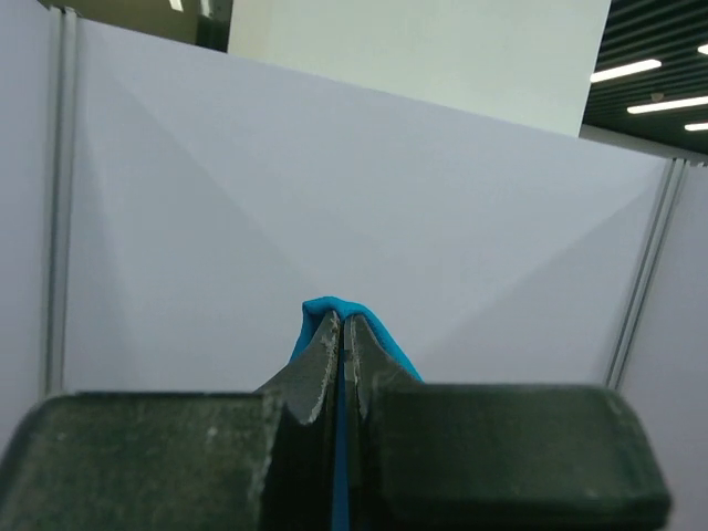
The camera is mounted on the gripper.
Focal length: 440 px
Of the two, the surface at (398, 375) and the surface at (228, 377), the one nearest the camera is the surface at (398, 375).
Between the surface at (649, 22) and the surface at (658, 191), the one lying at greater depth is the surface at (649, 22).
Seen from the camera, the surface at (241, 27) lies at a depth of 830 mm.
